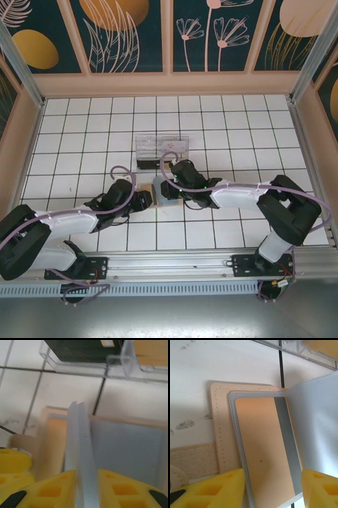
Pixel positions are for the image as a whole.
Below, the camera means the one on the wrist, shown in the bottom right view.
**What is the depth gap between the gripper fingertips and the credit card located at (261, 455), along the approach direction only? A rough figure will do. Answer in a sentence.**
The forward distance from the fingertips along the tool axis to the credit card located at (261, 455) is 2 centimetres.

**Tell me how to nudge the arm so it's aiming right at the credit card located at (261, 455). A rough figure will do. Answer in a sentence.**
The end effector points straight at the credit card located at (261, 455) after shifting 1 centimetre left and 0 centimetres up.

